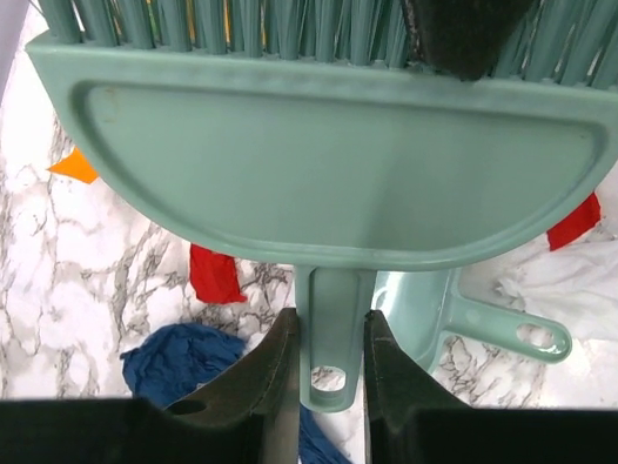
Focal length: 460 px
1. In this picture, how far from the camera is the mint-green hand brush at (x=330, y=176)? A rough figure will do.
Looks like 4 in.
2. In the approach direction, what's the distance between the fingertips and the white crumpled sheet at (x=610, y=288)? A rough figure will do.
Roughly 4 in.
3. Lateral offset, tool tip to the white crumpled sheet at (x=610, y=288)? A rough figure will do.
Best guess: 7 in to the right.
